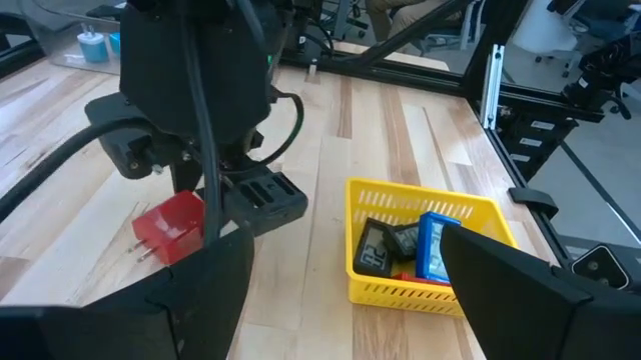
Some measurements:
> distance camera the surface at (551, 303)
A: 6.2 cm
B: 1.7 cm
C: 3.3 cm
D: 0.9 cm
A: 6.2 cm
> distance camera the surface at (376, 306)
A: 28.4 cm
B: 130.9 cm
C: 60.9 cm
A: 28.4 cm
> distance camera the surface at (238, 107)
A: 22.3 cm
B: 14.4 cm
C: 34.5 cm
B: 14.4 cm
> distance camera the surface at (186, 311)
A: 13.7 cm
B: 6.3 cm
B: 6.3 cm
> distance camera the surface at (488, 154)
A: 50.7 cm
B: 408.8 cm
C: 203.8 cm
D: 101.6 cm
A: 50.7 cm
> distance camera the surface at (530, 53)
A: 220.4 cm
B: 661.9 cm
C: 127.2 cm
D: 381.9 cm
D: 381.9 cm
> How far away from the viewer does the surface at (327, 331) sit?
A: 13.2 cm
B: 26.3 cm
B: 26.3 cm
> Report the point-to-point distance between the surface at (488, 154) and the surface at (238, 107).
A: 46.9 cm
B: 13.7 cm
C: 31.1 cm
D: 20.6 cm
A: 46.9 cm
